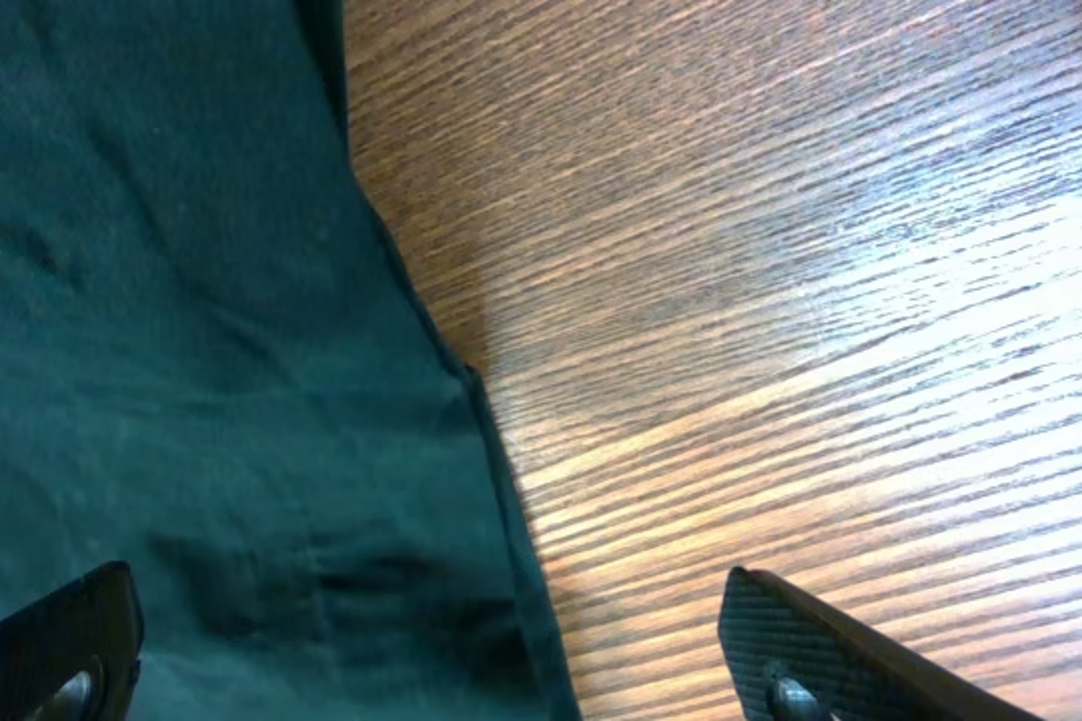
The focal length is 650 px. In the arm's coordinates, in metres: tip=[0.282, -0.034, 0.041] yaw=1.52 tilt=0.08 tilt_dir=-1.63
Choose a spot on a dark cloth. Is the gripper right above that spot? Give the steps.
Dark cloth: at (137, 373)
Spot straight below the gripper: (464, 421)
Error right in the picture ~ -0.072 m
Error up in the picture ~ 0.007 m
Picture right, in the arm's axes = (cos(yaw), sin(yaw)) = (cos(1.52), sin(1.52)) = (0.051, 0.999)
Picture up, in the arm's axes = (-sin(yaw), cos(yaw)) = (-0.999, 0.051)
Move = error right * picture right + error up * picture up = -0.072 * (0.051, 0.999) + 0.007 * (-0.999, 0.051) = (-0.011, -0.072) m
Goal = tip + move = (0.282, -0.034) + (-0.011, -0.072) = (0.271, -0.106) m
Distance to move = sqrt((-0.011)**2 + (-0.072)**2) = 0.073 m
Lined up (within 0.02 m)? 0.073 >= 0.02, so no
